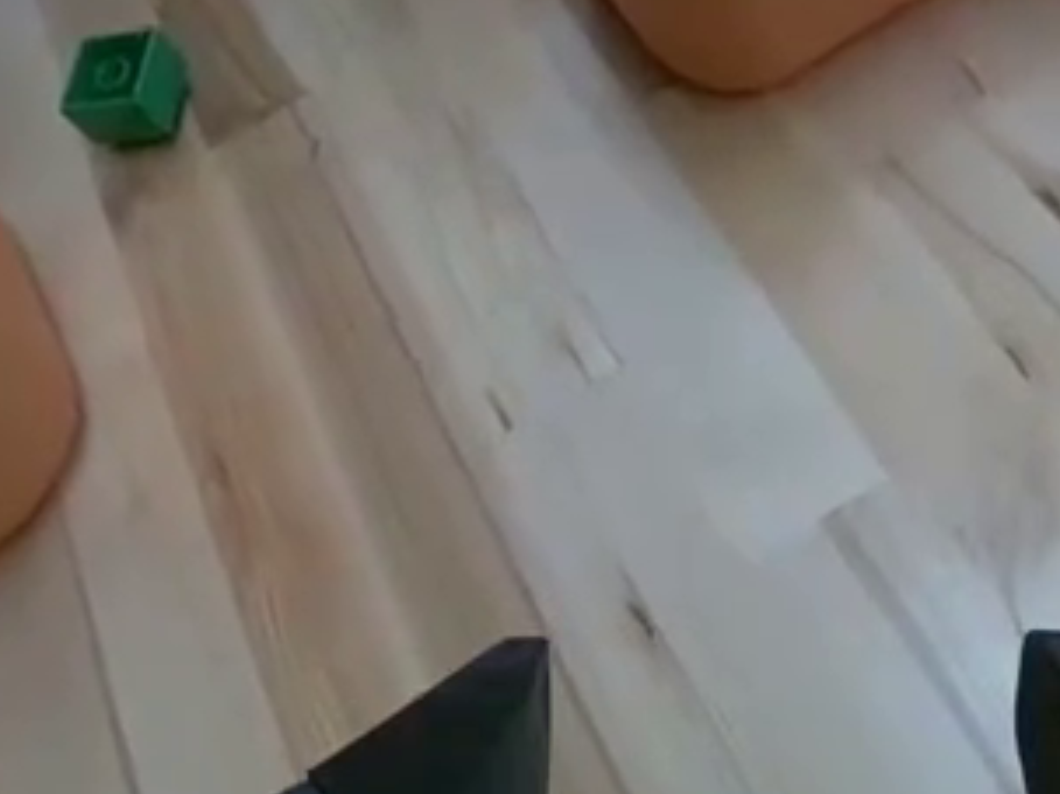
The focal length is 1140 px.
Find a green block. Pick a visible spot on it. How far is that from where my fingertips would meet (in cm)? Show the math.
Where the fingertips would meet: pixel (771, 689), depth ≈ 10.9 cm
Green block: pixel (127, 85), depth ≈ 39.1 cm
Forward = object depth − fingertip depth = 39.1 − 10.9 = 28.2 cm
Right of the fingertips ≈ -19.7 cm
Down from the fingertips ≈ -16.2 cm
Distance = √(forward² + right² + down²) = √(28.2² + (-19.7)² + (-16.2)²) = 38.0 cm
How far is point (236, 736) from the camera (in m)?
0.310
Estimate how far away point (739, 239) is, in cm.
32.9
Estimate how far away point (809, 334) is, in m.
0.312
